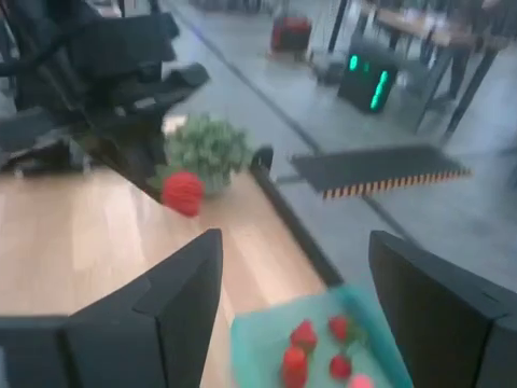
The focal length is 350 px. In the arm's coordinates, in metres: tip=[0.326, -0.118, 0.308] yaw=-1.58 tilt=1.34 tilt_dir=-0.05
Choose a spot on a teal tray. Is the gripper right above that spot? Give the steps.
Teal tray: at (263, 328)
Where the gripper would land: below the image
Gap right in the image ≈ 0.043 m
Gap up in the image ≈ 0.171 m
Image right, in the arm's axes = (cos(yaw), sin(yaw)) = (cos(-1.58), sin(-1.58)) = (-0.009, -1.000)
Image up, in the arm's axes = (-sin(yaw), cos(yaw)) = (1.000, -0.009)
Move = gap right × image right + gap up × image up = 0.043 × (-0.009, -1.000) + 0.171 × (1.000, -0.009) = (0.171, -0.045) m
New position = tip + move = (0.326, -0.118) + (0.171, -0.045) = (0.497, -0.163) m
Length of the move = √(0.171² + (-0.045)²) = 0.177 m
Lined up (within 0.02 m)? 0.177 ≥ 0.02, so no
